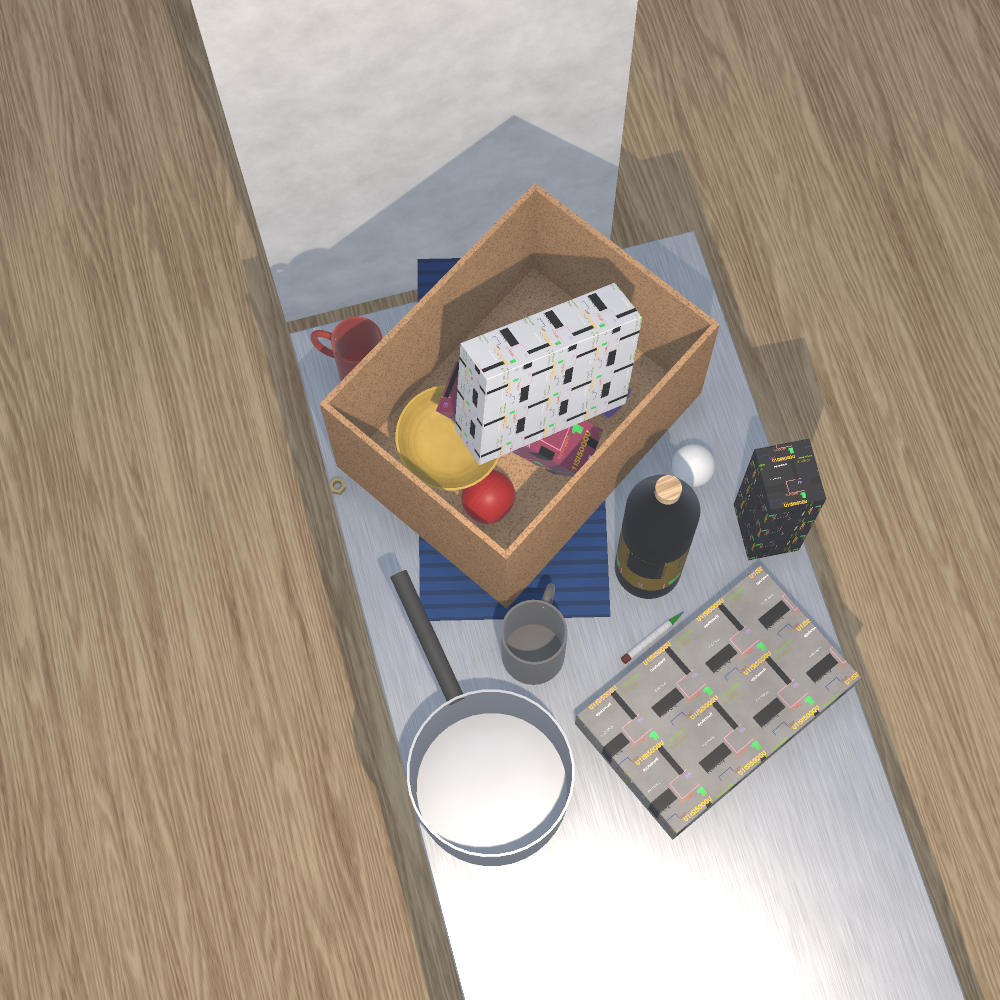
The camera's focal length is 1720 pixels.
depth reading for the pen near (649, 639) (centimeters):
220
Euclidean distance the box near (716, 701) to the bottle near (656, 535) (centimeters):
26
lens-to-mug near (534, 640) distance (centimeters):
220
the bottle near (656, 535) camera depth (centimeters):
200
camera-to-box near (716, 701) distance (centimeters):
212
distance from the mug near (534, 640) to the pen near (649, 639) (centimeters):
15
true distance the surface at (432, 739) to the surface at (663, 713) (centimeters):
29
